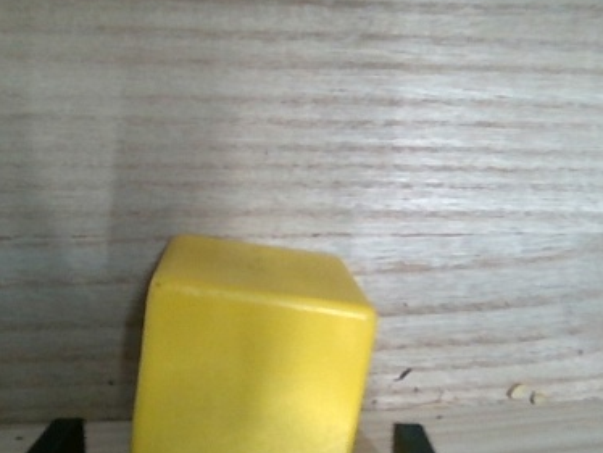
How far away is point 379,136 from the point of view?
0.556 feet

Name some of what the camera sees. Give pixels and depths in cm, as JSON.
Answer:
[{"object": "yellow block", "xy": [252, 373], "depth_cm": 13.3}]

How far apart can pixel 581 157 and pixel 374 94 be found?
62 mm

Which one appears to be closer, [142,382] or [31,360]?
[142,382]

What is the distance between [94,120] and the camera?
0.524 feet

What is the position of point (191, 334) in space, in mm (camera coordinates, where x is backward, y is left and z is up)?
(-130, 23, -23)

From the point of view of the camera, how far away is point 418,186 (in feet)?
0.568

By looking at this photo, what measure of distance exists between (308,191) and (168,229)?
0.039 meters

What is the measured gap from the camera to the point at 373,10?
16.3cm

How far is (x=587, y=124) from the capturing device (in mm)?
176

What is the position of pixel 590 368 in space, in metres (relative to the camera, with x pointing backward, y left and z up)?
(-0.189, -0.087, -0.043)

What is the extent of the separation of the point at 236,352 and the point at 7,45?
97 mm

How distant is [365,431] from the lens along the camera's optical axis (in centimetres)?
17.5

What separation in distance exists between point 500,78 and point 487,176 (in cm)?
2.7

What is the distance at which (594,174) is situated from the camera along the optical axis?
0.587ft

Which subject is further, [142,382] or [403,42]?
[403,42]

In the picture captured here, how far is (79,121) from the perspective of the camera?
15.9 cm
